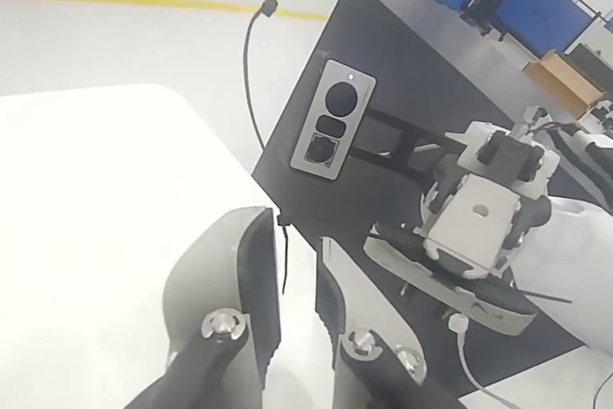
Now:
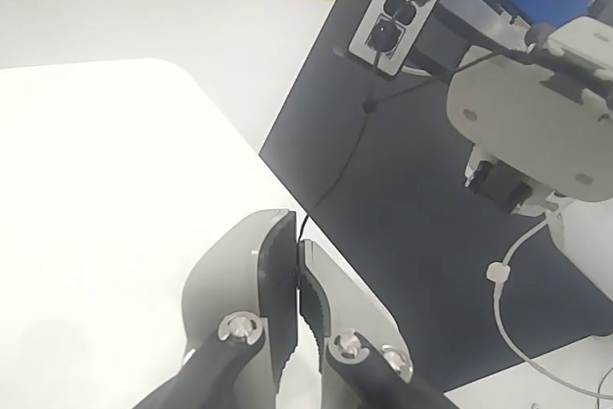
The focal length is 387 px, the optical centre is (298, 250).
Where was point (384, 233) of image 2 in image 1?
hidden
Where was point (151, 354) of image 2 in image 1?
[147, 371]
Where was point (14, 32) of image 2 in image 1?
[13, 54]
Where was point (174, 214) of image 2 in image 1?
[169, 235]
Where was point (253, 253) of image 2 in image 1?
moved
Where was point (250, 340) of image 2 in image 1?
moved
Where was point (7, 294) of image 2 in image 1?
[8, 314]
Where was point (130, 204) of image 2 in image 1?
[127, 226]
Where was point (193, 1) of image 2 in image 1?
[189, 22]
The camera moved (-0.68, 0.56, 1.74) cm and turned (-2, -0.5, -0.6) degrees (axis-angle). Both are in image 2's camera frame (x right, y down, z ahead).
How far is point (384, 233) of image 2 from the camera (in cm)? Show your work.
Same point in image 1: hidden, so can't triangulate
Depth ≈ 78.4 cm
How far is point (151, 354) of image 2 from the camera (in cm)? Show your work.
Same point in image 1: (147, 371)
Lens distortion: small
Corrected for the turn = (147, 371) rotated by (2, 0.5, 0.6) degrees = (151, 354)
Shift in x = 151 - 151 = 0 px, too small to triangulate
Depth ≈ 37.3 cm
